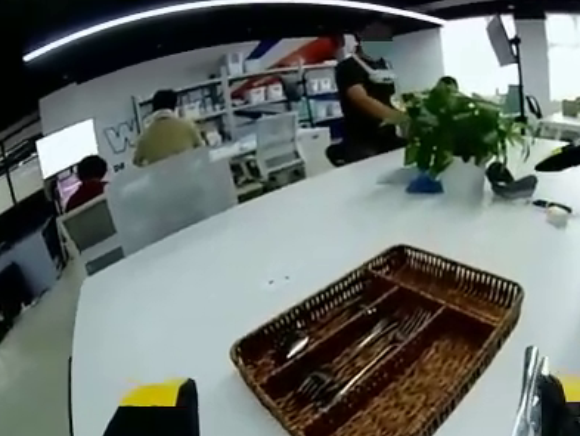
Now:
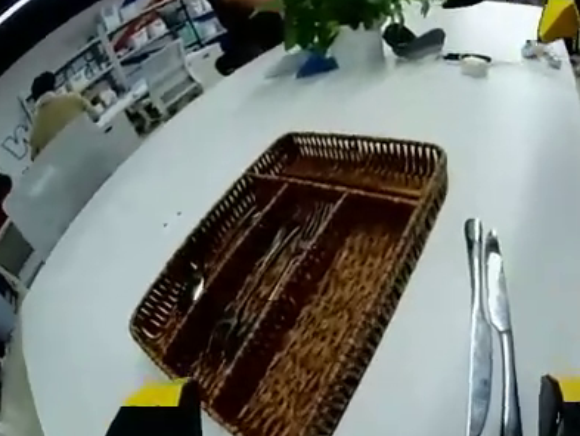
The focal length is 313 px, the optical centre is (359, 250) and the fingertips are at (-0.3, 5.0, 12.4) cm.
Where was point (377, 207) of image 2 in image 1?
[463, 322]
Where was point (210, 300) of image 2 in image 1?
[311, 357]
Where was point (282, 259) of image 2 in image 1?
[380, 343]
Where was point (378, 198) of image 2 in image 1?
[468, 316]
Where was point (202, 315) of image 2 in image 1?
[301, 366]
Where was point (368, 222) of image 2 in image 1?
[454, 332]
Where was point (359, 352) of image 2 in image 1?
[428, 424]
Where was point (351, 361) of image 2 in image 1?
[421, 429]
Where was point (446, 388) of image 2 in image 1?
out of view
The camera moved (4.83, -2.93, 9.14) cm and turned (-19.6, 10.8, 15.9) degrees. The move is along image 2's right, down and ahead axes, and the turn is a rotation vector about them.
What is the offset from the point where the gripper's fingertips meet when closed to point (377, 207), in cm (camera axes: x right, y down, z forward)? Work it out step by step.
Match in image 1: (463, 322)
Lens distortion: too large to triangulate
Estimated depth ~ 32.4 cm
Right of the camera = (x - centre x) * depth / focal length = (377 - 359) * 32.4 / 313 = 1.9 cm
Down from the camera = (y - centre y) * depth / focal length = (207 - 250) * 32.4 / 313 = -4.5 cm
From the fingertips = (right, down, depth) - fingertips = (1.9, -4.5, 32.4) - (-0.3, 5.0, 12.4) = (2.2, -9.5, 20.0) cm
Between the fingers? no
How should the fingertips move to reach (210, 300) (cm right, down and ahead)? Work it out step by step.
Match in image 1: (311, 357)
Lens distortion: too large to triangulate
Estimated depth ~ 29.9 cm
Right of the camera ~ -15.7 cm
Down from the camera ~ 5.3 cm
From the fingertips = (right, down, depth) - fingertips = (-15.7, 5.3, 29.9) - (-0.3, 5.0, 12.4) = (-15.4, 0.3, 17.5) cm
Between the fingers? no
